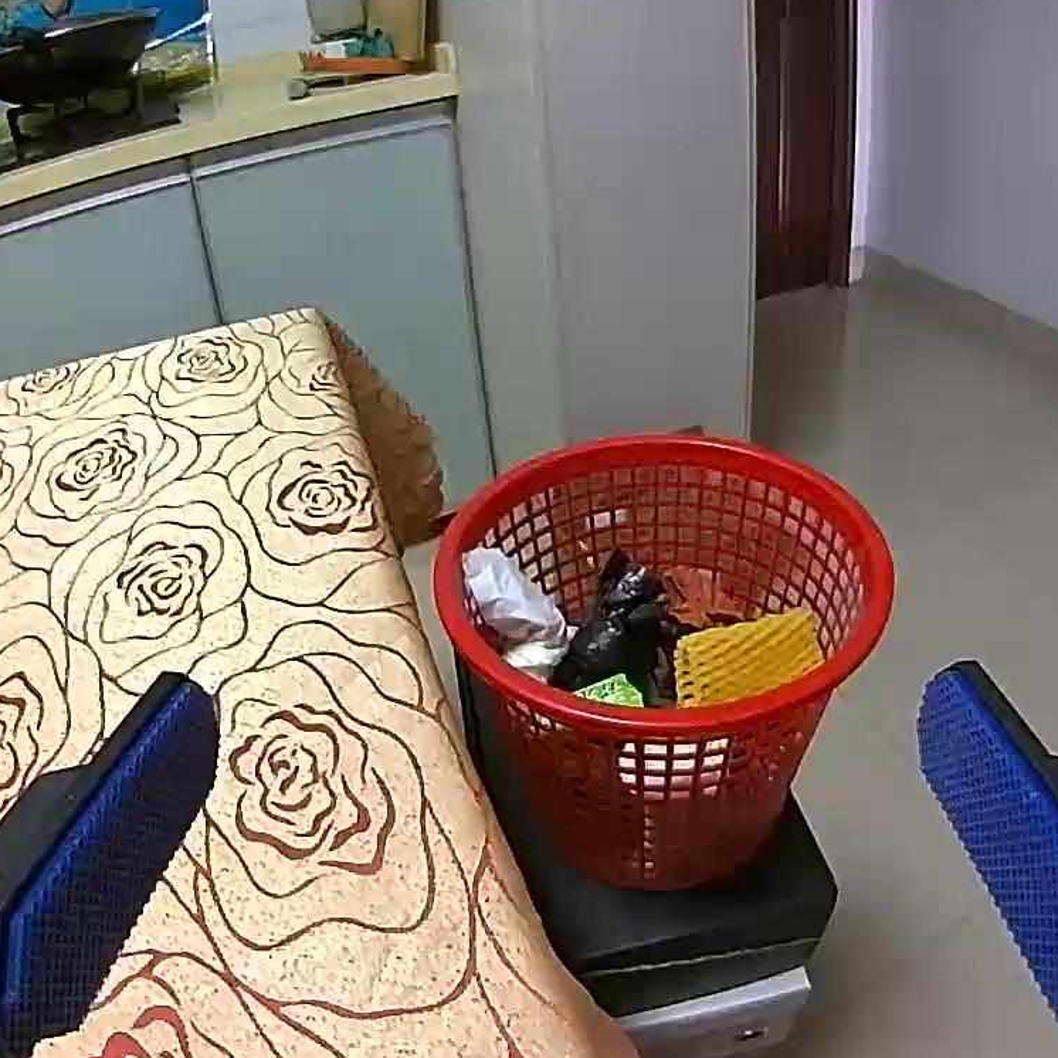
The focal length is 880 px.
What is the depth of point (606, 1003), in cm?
42.5
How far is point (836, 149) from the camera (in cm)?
227.9
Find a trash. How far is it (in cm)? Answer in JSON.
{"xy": [760, 655], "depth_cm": 37.2}
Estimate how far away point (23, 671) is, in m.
0.33
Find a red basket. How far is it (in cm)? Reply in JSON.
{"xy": [650, 796], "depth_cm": 35.3}
